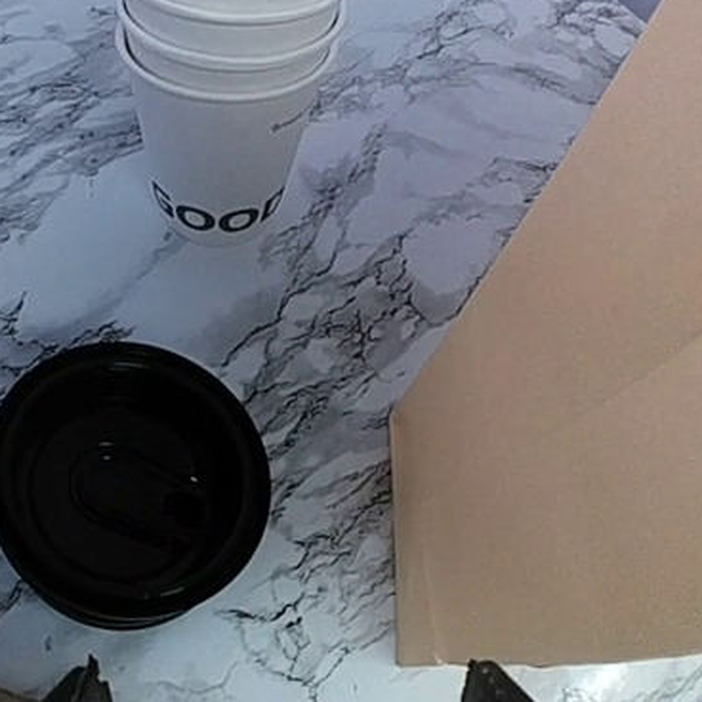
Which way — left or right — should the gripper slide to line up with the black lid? Left
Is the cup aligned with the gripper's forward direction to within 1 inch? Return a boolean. False
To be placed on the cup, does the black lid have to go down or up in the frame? Up
